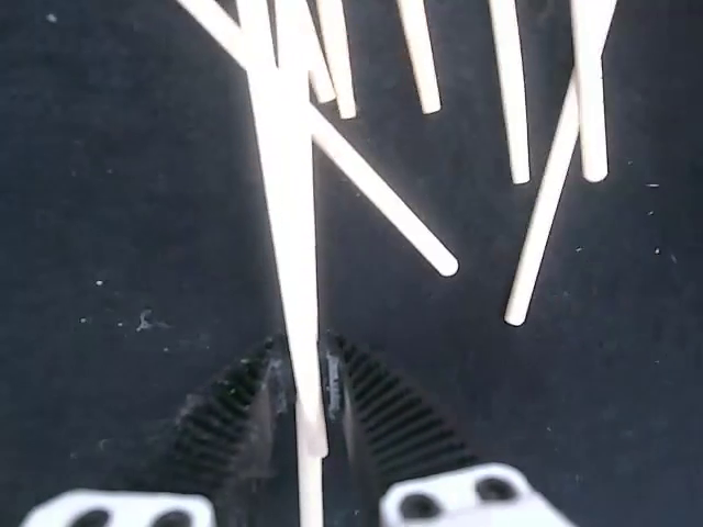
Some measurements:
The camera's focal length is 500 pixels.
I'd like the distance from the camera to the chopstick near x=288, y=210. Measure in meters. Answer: 0.111 meters
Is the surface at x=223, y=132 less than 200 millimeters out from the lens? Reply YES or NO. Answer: YES
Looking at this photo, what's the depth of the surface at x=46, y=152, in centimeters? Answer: 11.3 centimeters
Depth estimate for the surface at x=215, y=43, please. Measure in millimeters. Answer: 111 millimeters
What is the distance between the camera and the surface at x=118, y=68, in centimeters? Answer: 10.9 centimeters
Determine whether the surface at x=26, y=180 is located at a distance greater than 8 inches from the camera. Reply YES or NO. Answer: NO
